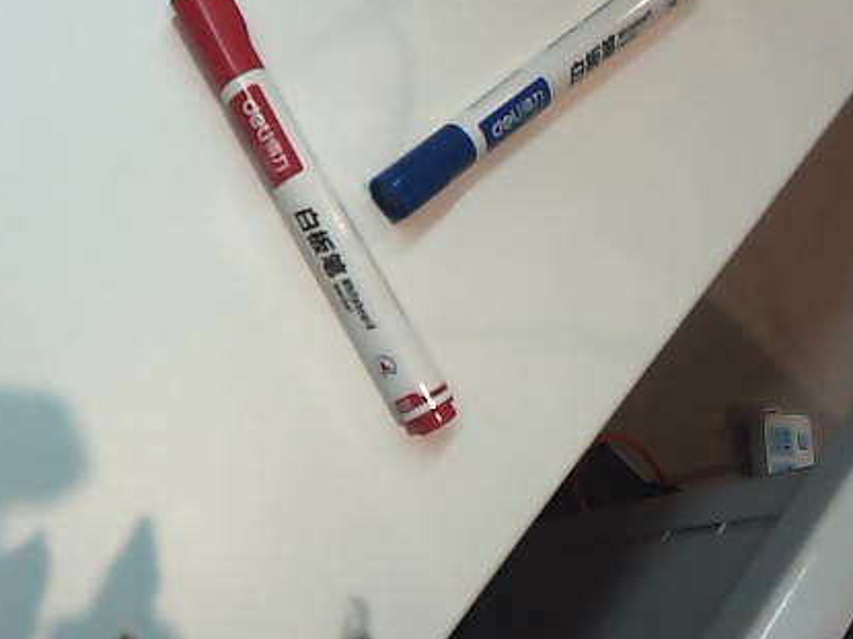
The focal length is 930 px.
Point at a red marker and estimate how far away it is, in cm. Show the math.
Position in the image: (340, 261)
Opposite edges: (283, 221), (332, 194)
Apparent size = √((332 - 283)² + (221 - 194)²) = 56 px
True size ≈ 1.6 cm
Depth = focal length × true size / apparent size = 930 × 1.6 / 56 = 26.6 cm
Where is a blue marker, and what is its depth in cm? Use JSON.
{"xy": [418, 175], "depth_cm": 26.9}
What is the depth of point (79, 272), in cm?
25.1
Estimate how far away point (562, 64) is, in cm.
28.9
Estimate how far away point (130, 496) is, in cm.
24.2
